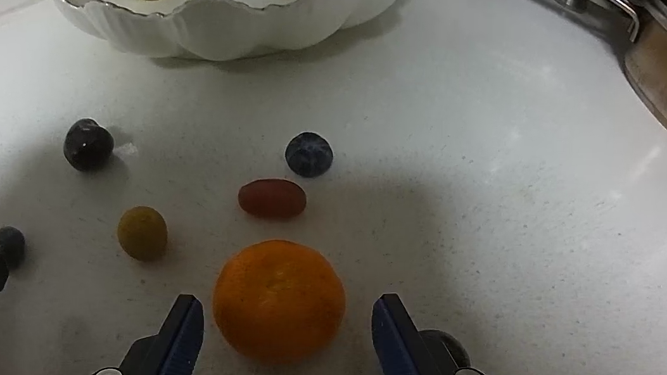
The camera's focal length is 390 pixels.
Input: Compare the orange at <280, 298> and the small dark fruit at <86, 143>. Which is longer in real life?
Output: the orange
Input: Direction check: does moving the orange at <280, 298> to the small dark fruit at <86, 143> mean going left or right in the image?
Output: left
Input: Answer up or down. In the frame, which way is the orange at <280, 298> from the small dark fruit at <86, 143>?
Output: down
Input: depth check: moving the small dark fruit at <86, 143> to the orange at <280, 298>, does it go closer to the camera or farther from it?
Output: closer
